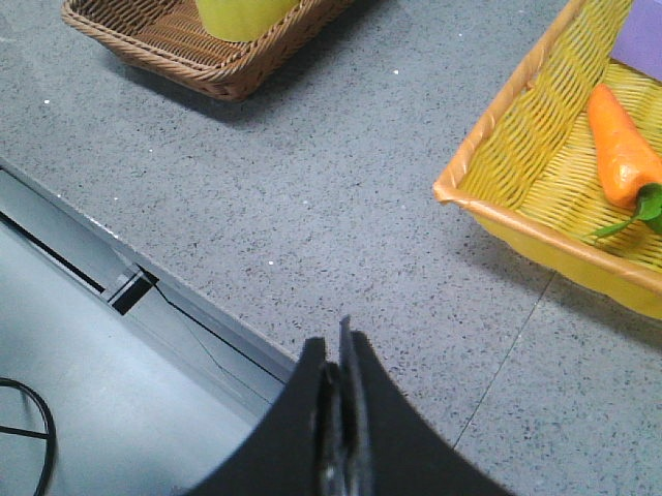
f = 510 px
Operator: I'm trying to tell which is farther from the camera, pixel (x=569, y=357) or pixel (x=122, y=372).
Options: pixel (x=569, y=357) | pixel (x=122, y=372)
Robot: pixel (x=122, y=372)
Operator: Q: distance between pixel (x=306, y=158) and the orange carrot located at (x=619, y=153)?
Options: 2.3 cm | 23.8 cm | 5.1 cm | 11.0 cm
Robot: 23.8 cm
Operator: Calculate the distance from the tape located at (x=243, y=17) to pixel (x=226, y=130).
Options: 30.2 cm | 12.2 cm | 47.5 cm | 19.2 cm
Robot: 12.2 cm
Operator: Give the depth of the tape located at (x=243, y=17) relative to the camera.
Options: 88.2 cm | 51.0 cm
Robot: 51.0 cm
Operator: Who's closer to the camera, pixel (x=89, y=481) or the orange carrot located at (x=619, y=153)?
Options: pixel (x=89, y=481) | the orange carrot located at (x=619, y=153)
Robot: the orange carrot located at (x=619, y=153)
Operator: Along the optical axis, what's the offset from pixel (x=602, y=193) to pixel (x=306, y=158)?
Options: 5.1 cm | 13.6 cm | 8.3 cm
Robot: 8.3 cm
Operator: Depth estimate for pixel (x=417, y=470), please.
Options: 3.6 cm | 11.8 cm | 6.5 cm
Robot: 6.5 cm
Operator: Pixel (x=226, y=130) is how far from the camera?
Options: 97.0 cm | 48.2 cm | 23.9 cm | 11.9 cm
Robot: 48.2 cm
